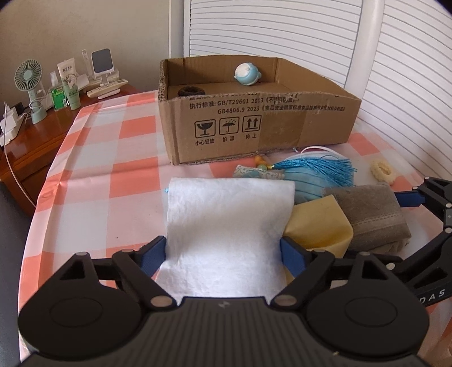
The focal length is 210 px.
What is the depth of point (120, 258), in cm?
8.6
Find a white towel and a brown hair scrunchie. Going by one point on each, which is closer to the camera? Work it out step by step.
White towel: at (226, 226), depth ≈ 14.5 cm
Brown hair scrunchie: at (187, 91), depth ≈ 32.4 cm
Compare the depths: 14.5 < 32.4
Answer: white towel
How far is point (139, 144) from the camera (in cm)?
25.6
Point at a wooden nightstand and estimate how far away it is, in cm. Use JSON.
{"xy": [52, 130], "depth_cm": 39.7}
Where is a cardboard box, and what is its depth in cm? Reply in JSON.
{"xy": [294, 107], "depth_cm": 20.7}
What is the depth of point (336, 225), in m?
0.143
